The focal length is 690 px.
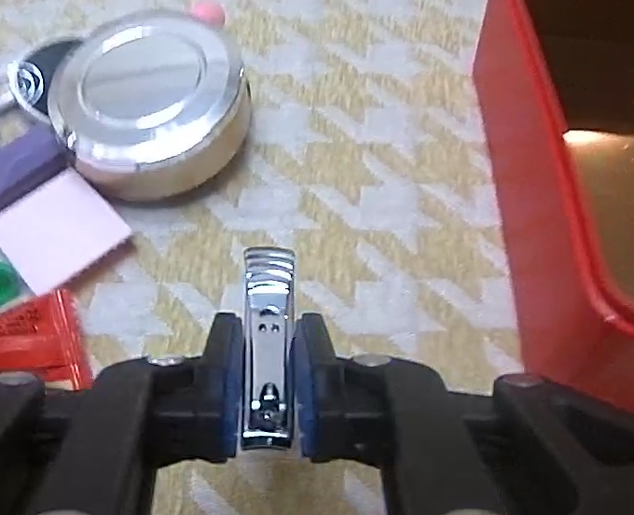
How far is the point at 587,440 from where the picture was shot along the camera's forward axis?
3.24 inches

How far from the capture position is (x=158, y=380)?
0.312 ft

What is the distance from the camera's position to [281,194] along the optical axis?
0.264 meters

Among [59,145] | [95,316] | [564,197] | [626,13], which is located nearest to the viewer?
[564,197]

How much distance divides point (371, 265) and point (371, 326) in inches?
0.96

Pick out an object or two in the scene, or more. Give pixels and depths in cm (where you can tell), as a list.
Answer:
- silver nail clipper (269, 325)
- open red tin (566, 278): 18.8 cm
- pink notepad (58, 231): 23.7 cm
- red wrapper (6, 339): 20.3 cm
- purple block (20, 171): 24.8 cm
- round silver tin (146, 115): 23.9 cm

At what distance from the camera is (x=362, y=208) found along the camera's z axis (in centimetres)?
26.2

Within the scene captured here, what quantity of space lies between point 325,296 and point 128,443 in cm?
16.7

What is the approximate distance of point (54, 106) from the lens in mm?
244

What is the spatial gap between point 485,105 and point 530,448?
228 mm

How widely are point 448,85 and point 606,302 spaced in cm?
16.0

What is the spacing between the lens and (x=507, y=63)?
249 mm

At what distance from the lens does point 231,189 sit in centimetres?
26.4

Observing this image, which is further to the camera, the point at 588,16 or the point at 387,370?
the point at 588,16

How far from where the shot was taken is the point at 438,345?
0.230 m

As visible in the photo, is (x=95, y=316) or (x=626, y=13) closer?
(x=95, y=316)

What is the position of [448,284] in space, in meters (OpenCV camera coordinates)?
(0.047, 0.010, 0.244)

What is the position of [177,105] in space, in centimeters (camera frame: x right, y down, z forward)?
(-5.0, -5.4, 24.1)
